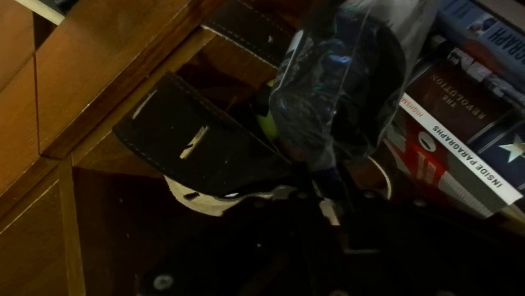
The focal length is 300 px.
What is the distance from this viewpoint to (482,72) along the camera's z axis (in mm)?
242

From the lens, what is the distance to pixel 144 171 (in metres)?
0.262

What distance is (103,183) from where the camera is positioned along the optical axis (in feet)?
0.778

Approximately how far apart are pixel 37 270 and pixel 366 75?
0.379 metres

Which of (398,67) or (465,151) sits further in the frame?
(465,151)

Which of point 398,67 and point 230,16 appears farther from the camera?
point 230,16

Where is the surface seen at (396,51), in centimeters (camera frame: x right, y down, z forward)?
(7.0, -5.2, 16.0)

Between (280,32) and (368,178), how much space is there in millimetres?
183

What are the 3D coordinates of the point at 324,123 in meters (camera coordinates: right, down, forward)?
(0.030, -0.013, 0.149)

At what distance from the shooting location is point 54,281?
355 millimetres

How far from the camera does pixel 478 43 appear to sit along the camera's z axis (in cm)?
23.4

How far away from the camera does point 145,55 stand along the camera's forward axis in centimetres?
19.2

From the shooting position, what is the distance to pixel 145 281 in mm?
83

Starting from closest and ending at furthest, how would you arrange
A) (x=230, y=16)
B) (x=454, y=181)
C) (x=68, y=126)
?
1. (x=230, y=16)
2. (x=68, y=126)
3. (x=454, y=181)

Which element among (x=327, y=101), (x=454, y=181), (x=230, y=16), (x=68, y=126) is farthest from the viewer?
(x=454, y=181)

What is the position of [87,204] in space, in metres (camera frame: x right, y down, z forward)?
(-0.127, 0.039, 0.216)

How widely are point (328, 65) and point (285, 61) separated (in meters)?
0.028

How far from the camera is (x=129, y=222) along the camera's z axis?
23.5cm

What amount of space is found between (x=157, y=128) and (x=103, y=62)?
0.076m

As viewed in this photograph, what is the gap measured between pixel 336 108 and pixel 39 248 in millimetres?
312

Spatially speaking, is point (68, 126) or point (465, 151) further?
point (465, 151)

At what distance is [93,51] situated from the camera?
8.65 inches
